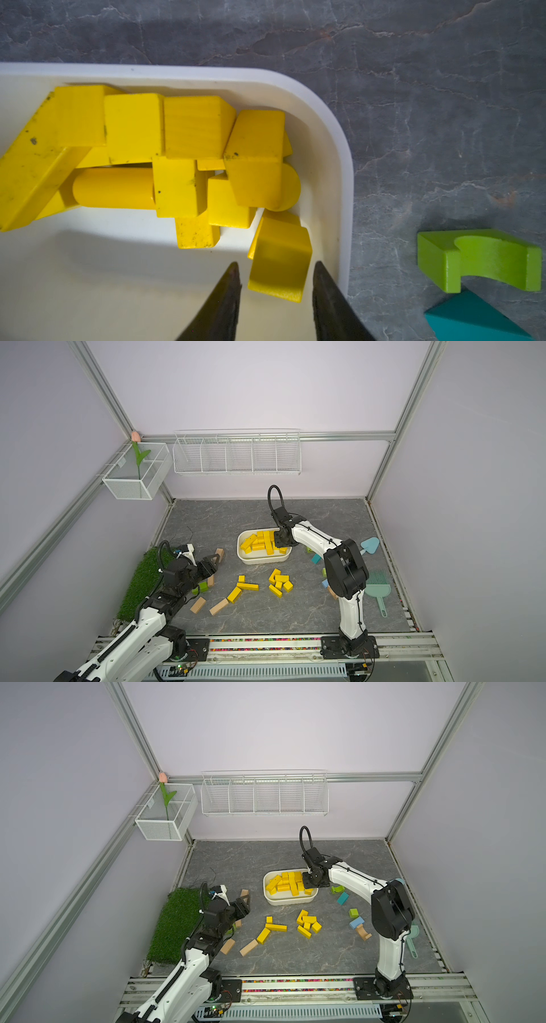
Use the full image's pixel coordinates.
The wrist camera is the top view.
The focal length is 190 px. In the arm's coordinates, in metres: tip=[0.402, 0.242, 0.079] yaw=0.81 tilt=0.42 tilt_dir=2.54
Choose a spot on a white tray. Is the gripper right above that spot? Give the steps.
White tray: at (340, 165)
Spot straight below the gripper: (280, 228)
Offset right in the image ≈ 0.030 m
Offset up in the image ≈ 0.052 m
Image right, in the arm's axes = (cos(yaw), sin(yaw)) = (cos(0.81), sin(0.81)) = (0.689, 0.724)
Image up, in the arm's axes = (-sin(yaw), cos(yaw)) = (-0.724, 0.689)
Move = offset right · image right + offset up · image up = 0.030 · (0.689, 0.724) + 0.052 · (-0.724, 0.689) = (-0.017, 0.058) m
Goal = tip + move = (0.402, 0.242) + (-0.017, 0.058) = (0.385, 0.300) m
Distance to move = √((-0.017)² + 0.058²) = 0.060 m
Lined up (within 0.02 m)? 0.060 ≥ 0.02, so no
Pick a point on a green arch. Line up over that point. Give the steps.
Green arch: at (478, 259)
Spot straight below the gripper: (280, 228)
Offset right in the image ≈ 0.145 m
Offset up in the image ≈ -0.013 m
Image right, in the arm's axes = (cos(yaw), sin(yaw)) = (cos(0.81), sin(0.81)) = (0.689, 0.724)
Image up, in the arm's axes = (-sin(yaw), cos(yaw)) = (-0.724, 0.689)
Move = offset right · image right + offset up · image up = 0.145 · (0.689, 0.724) + (-0.013) · (-0.724, 0.689) = (0.109, 0.096) m
Goal = tip + move = (0.402, 0.242) + (0.109, 0.096) = (0.511, 0.338) m
Distance to move = √(0.109² + 0.096²) = 0.145 m
Lined up before moving (within 0.02 m)? 0.145 ≥ 0.02, so no
